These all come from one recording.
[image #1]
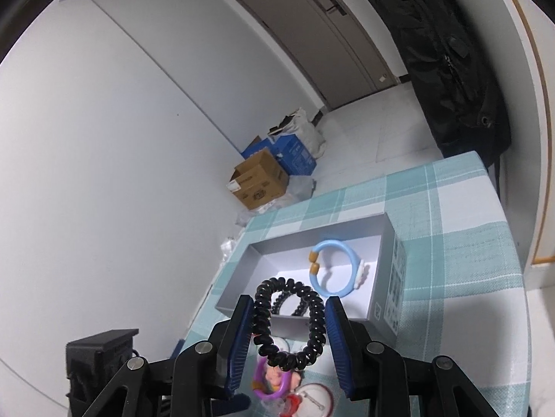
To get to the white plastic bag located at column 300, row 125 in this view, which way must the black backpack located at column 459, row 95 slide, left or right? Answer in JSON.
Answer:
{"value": "left"}
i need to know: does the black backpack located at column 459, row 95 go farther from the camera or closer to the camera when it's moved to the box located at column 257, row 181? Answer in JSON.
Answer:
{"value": "farther"}
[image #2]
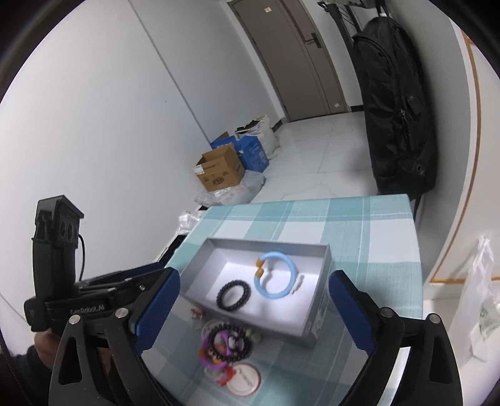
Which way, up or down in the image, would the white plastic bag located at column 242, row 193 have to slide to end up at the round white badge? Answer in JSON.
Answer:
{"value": "down"}
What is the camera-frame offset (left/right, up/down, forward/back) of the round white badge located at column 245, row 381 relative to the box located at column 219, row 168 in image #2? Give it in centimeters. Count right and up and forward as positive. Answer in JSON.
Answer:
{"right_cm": 21.0, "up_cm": -47.4, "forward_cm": -99.0}
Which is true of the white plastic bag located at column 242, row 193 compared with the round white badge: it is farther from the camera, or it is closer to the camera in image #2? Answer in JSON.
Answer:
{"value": "farther"}
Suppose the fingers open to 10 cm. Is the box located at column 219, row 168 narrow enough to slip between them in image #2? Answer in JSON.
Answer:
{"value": false}
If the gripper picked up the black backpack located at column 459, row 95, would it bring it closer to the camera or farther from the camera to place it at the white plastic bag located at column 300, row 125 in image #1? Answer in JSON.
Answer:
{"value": "farther"}
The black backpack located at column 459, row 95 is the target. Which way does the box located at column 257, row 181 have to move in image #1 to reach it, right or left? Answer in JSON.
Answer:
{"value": "right"}
